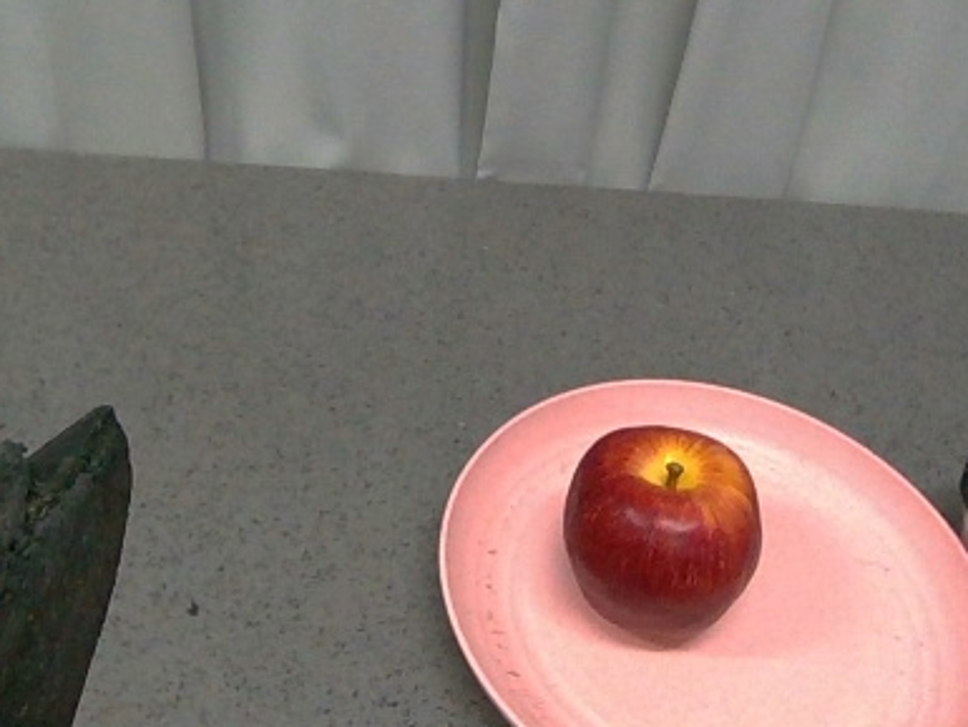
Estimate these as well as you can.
(1) Relative to the apple, does the gripper go away from or toward it when sliding slightly right in the camera's view?
Solution: toward
(2) If the gripper moved a little to the left in this view, would it get closer to the apple?
Solution: no
